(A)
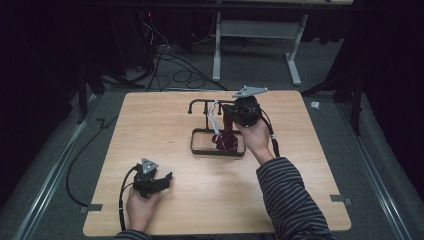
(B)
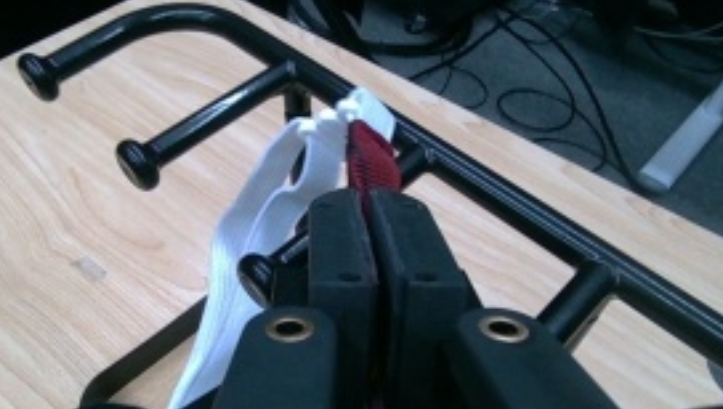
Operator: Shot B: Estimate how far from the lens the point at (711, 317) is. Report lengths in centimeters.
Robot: 10.5
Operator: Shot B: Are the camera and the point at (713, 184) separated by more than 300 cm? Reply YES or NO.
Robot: NO
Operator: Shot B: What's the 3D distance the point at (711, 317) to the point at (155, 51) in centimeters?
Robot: 46.0
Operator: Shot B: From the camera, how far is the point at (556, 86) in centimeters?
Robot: 160.8
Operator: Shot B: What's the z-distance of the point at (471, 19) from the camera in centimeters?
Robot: 171.4
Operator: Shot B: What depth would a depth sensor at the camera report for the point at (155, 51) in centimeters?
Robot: 47.3
